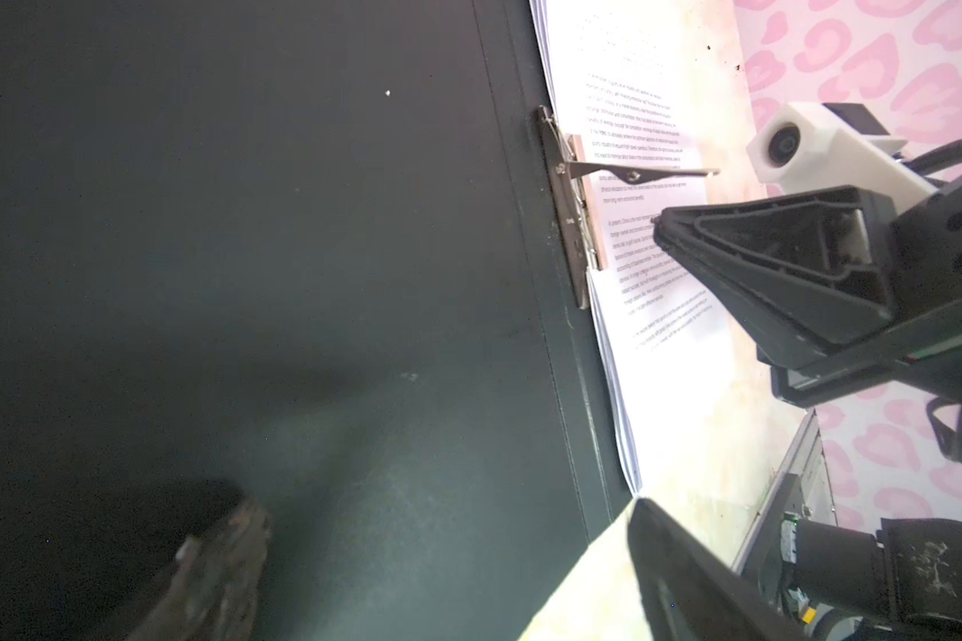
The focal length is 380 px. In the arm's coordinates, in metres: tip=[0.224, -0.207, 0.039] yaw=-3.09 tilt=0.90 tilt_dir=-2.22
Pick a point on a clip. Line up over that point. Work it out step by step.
Clip: pixel (632, 173)
Going straight down, the gripper lands at: (375, 492)
Offset right in the picture: about 0.178 m
Offset up in the picture: about 0.153 m
Picture right, in the arm's axes = (cos(yaw), sin(yaw)) = (cos(-3.09), sin(-3.09)) = (-0.999, -0.052)
Picture up, in the arm's axes = (-sin(yaw), cos(yaw)) = (0.052, -0.999)
Move = offset right * picture right + offset up * picture up = 0.178 * (-0.999, -0.052) + 0.153 * (0.052, -0.999) = (-0.170, -0.162) m
New position = tip + move = (0.224, -0.207) + (-0.170, -0.162) = (0.054, -0.369) m
Distance to move = sqrt((-0.170)^2 + (-0.162)^2) = 0.235 m
Lined up before moving (within 0.02 m)? 0.235 >= 0.02, so no
